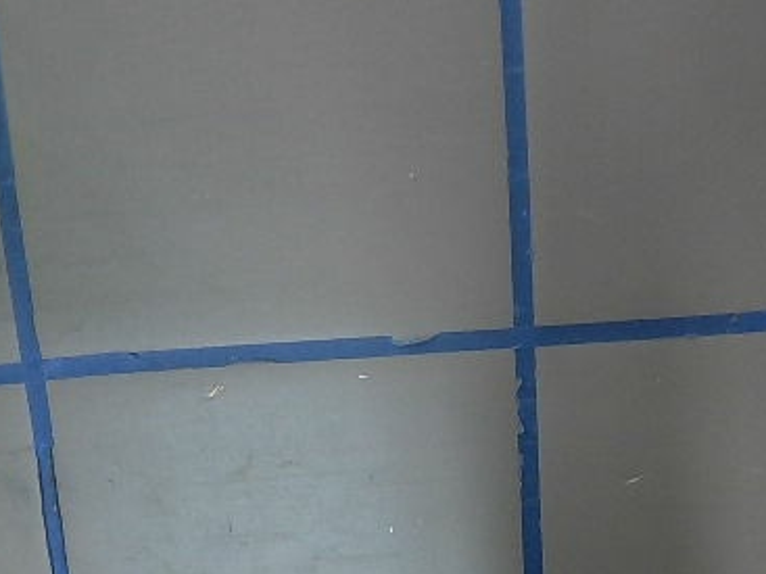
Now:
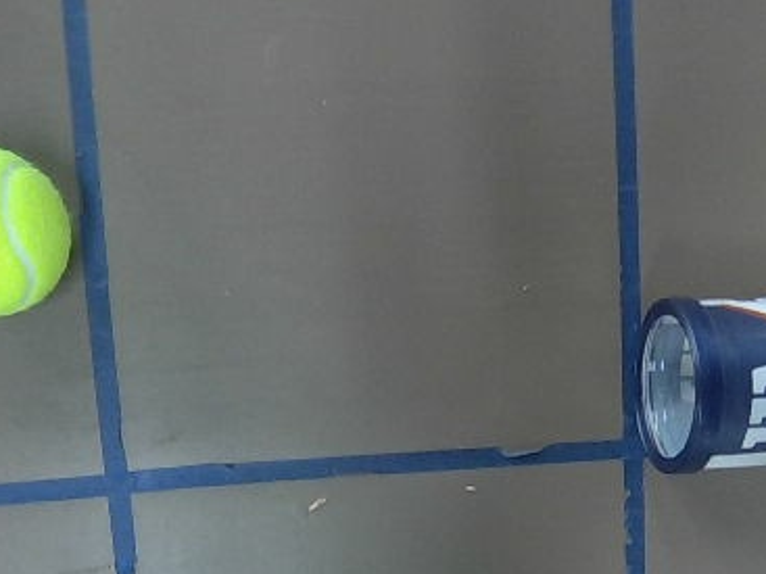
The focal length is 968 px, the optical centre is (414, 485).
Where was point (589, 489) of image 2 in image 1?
[481, 377]
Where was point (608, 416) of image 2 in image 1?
[498, 305]
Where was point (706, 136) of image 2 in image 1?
[599, 13]
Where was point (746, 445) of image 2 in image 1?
moved
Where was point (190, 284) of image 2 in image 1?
[91, 180]
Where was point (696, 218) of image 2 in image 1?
[589, 99]
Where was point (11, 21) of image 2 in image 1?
out of view
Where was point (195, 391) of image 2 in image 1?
[98, 283]
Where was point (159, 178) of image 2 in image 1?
[58, 78]
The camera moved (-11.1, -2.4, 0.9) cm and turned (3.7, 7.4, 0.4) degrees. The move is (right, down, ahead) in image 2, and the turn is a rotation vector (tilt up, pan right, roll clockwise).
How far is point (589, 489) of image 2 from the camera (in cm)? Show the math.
Match in image 1: (481, 377)
Lens distortion: small
With the camera's turn undone = (481, 377) rotated by (-3.7, -7.4, -0.4) degrees = (355, 440)
Disparity in x = 355 - 589 = -234 px
Pixels from centre = 355 - 414 = -59 px
Depth = (focal length * move right - pixels from centre * move ahead) / disparity = (968 * (-11.1) - (-59) * 0.9) / (-234) = (-10744.8 - (-53.1)) / (-234) = -10691.7 / (-234) = 45.7 cm
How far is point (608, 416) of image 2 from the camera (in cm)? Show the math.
Match in image 1: (498, 305)
Lens distortion: small
With the camera's turn undone = (498, 305) rotated by (-3.7, -7.4, -0.4) degrees = (371, 369)
Disparity in x = 371 - 608 = -237 px
Pixels from centre = 371 - 414 = -43 px
Depth = (focal length * move right - pixels from centre * move ahead) / disparity = (968 * (-11.1) - (-43) * 0.9) / (-237) = (-10744.8 - (-38.7)) / (-237) = -10706.1 / (-237) = 45.2 cm
